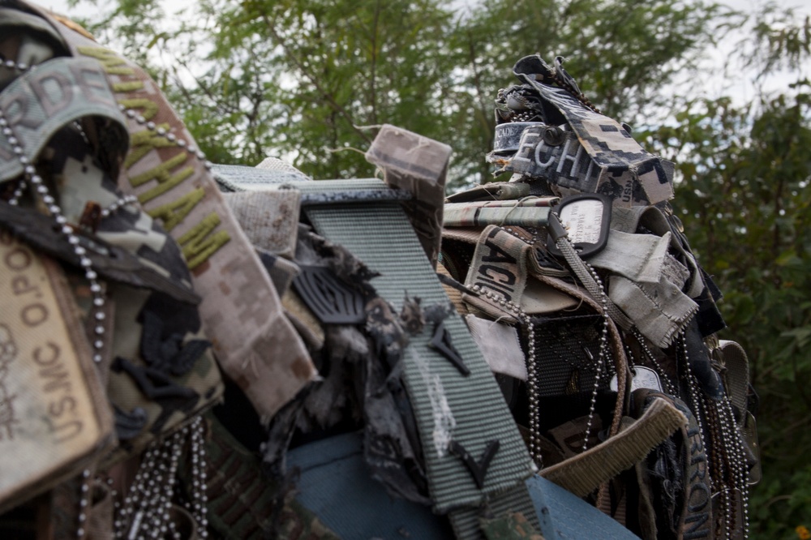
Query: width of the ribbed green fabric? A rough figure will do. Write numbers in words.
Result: four centimetres
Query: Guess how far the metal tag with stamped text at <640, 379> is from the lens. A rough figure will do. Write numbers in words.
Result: eighty-three centimetres
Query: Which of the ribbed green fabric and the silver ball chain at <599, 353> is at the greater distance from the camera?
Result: the silver ball chain
